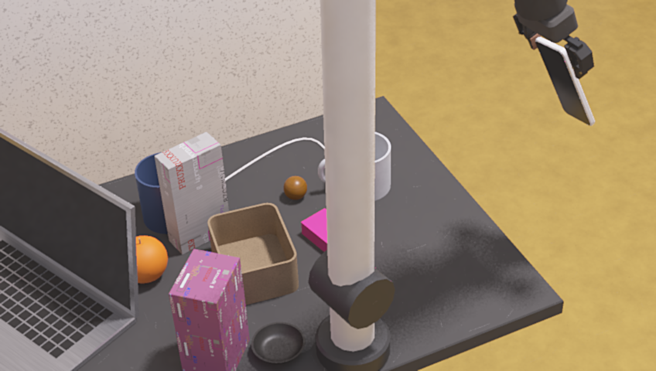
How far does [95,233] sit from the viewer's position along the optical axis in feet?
5.400

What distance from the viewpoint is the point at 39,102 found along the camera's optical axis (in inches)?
80.62

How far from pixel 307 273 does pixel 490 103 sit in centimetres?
175.1

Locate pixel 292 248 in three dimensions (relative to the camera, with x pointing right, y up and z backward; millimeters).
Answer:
(-54, -95, -1697)

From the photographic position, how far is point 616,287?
9.144 feet

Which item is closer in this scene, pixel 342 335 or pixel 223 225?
pixel 342 335

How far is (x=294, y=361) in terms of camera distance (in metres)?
1.613

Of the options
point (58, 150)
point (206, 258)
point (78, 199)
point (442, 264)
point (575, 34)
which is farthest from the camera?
point (575, 34)

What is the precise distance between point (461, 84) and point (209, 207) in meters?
1.823

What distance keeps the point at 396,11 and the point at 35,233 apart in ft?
7.338

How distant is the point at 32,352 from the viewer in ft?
5.340

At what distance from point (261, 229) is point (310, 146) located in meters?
0.242

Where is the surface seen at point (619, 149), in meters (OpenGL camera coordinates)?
(0.827, 0.102, -3.192)

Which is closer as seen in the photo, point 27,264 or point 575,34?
point 27,264

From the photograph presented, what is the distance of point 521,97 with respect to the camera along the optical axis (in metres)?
3.394

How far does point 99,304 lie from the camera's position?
1.694 meters

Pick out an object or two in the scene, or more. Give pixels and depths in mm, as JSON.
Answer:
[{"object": "box", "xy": [192, 189], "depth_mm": 1724}, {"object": "bowl", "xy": [278, 342], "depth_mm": 1636}]

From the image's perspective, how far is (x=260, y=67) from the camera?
7.282ft
